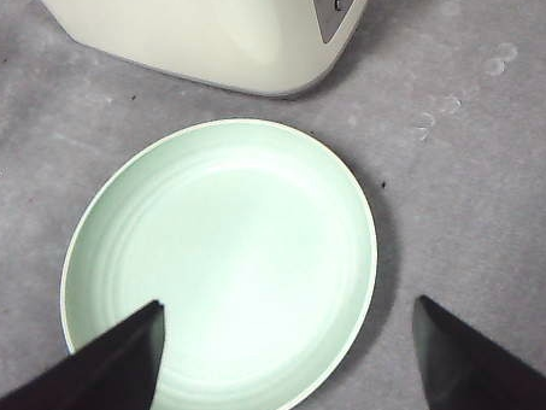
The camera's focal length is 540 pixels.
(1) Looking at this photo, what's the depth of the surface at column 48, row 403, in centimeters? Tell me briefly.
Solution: The distance between the lens and the surface at column 48, row 403 is 8.2cm.
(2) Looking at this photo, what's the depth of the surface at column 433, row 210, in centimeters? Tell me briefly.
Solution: The distance between the lens and the surface at column 433, row 210 is 33.9cm.
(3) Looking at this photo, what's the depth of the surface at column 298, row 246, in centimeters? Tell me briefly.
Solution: The distance between the lens and the surface at column 298, row 246 is 34.6cm.
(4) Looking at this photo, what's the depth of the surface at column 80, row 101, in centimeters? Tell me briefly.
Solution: The distance between the lens and the surface at column 80, row 101 is 44.9cm.
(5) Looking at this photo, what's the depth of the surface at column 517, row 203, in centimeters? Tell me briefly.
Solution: The distance between the lens and the surface at column 517, row 203 is 32.8cm.
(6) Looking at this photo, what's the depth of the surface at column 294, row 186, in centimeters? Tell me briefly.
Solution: The distance between the lens and the surface at column 294, row 186 is 36.4cm.
